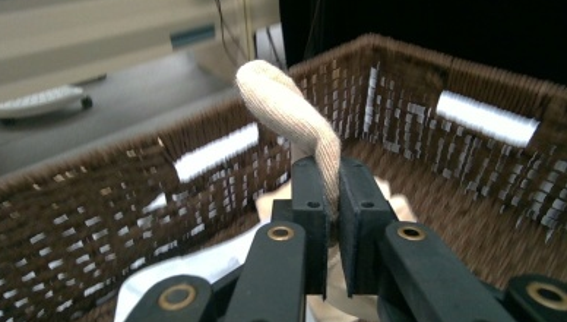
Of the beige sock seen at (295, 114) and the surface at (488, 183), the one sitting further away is the surface at (488, 183).
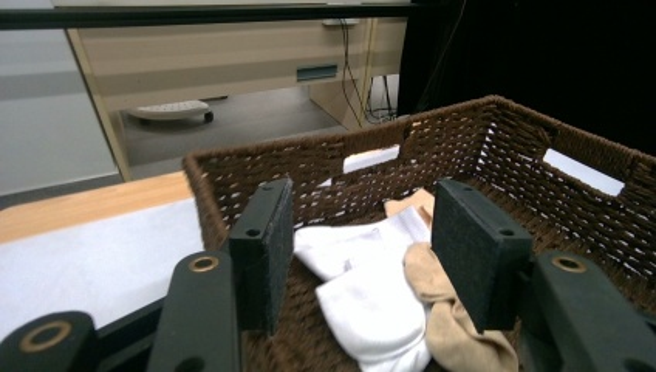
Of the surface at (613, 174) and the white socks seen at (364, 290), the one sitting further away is the surface at (613, 174).
